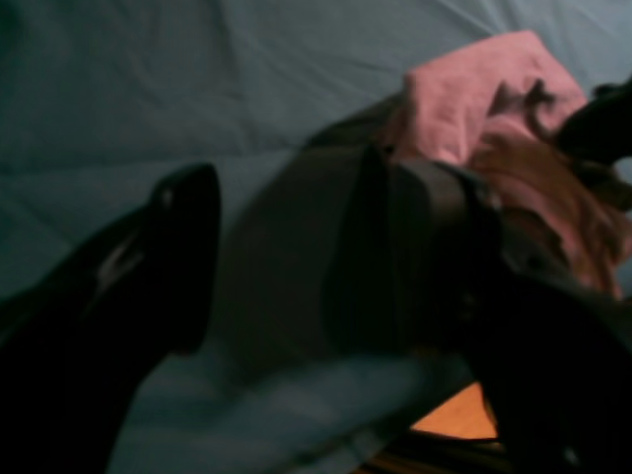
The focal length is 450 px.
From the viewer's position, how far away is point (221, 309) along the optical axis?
23.4cm

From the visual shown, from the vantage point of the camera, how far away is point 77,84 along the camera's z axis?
235mm

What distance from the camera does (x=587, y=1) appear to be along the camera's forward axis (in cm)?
46.4

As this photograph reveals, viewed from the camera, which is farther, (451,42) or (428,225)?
(451,42)

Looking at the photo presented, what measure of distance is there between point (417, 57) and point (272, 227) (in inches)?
7.42

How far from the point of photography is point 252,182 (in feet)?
0.850

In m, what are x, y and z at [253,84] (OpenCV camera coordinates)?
(-0.039, -0.095, 0.277)

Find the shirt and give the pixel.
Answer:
[483, 90]

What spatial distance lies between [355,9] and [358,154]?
0.391 ft

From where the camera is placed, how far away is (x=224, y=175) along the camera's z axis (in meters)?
0.254

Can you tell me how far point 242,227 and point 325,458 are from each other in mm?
132

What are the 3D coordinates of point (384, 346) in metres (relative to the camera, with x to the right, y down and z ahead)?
(0.041, 0.065, 0.265)

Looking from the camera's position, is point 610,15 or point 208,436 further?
point 610,15

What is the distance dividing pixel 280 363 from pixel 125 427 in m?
0.079

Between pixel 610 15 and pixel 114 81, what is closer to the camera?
pixel 114 81

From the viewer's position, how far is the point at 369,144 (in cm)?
30.0

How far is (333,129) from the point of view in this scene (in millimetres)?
292

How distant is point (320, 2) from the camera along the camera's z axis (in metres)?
0.317
